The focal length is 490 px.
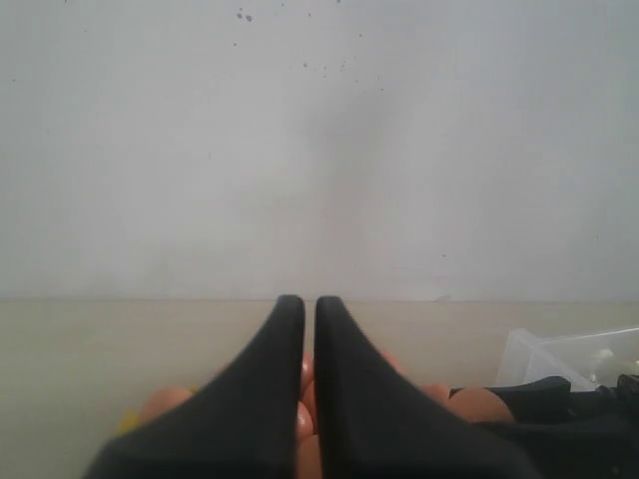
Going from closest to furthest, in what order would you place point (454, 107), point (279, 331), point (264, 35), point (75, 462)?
point (279, 331) → point (75, 462) → point (264, 35) → point (454, 107)

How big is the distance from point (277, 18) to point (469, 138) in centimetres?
26.0

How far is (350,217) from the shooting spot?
0.590m

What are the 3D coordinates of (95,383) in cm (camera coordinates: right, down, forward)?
(-19.4, 14.5, 43.4)

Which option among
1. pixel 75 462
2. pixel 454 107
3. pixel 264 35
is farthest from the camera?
pixel 454 107

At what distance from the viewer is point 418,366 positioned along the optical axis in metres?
0.507

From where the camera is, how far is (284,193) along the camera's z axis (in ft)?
1.845

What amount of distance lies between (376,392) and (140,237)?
521 millimetres

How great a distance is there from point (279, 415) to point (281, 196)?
502 mm

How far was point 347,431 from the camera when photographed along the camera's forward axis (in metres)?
0.059

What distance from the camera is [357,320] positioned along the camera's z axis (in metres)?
0.588

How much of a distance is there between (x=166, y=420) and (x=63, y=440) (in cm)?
37.6

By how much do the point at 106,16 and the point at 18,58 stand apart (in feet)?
0.298

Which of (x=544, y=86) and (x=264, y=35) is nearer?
(x=264, y=35)

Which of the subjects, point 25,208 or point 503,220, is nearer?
point 25,208

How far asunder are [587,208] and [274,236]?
413 mm

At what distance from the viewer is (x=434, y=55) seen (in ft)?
1.770

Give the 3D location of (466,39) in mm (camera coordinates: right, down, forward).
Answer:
(163, -194, 540)

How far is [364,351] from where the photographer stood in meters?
0.086

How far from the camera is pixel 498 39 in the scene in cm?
54.6

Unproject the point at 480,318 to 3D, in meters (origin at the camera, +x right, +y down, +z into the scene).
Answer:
(0.207, 0.129, 0.626)

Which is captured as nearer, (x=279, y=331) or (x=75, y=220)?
(x=279, y=331)

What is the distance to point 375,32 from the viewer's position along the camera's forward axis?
51.9 centimetres
